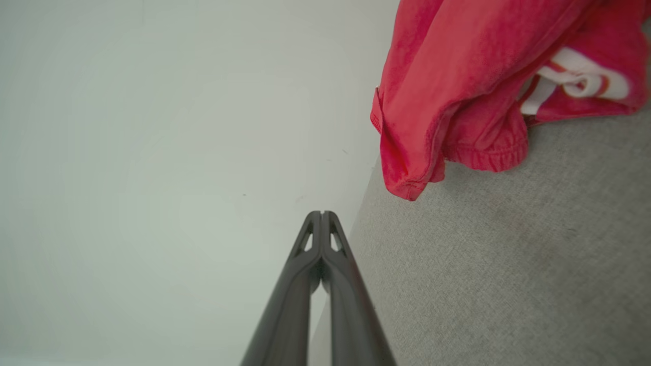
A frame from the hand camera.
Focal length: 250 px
point (x=471, y=139) camera range (centimetres) = 12.8
deeper of point (x=556, y=52) and point (x=492, y=111) = point (x=492, y=111)
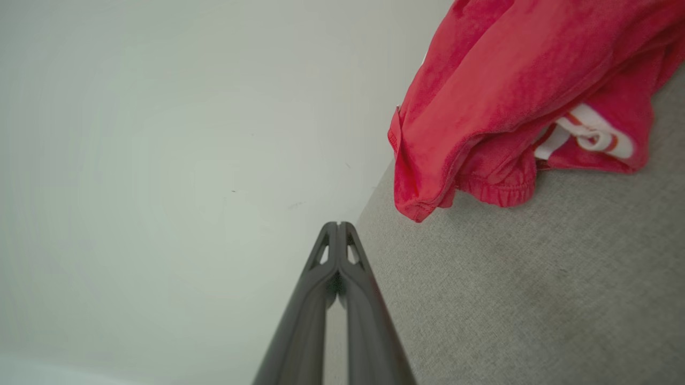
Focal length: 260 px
point (x=565, y=139) camera range (centimetres) = 12.4
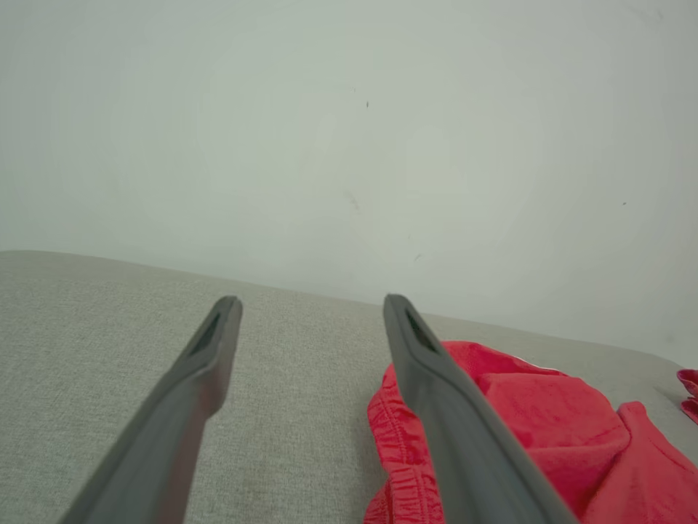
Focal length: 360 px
point (x=371, y=412) camera range (centimetres) = 23.1
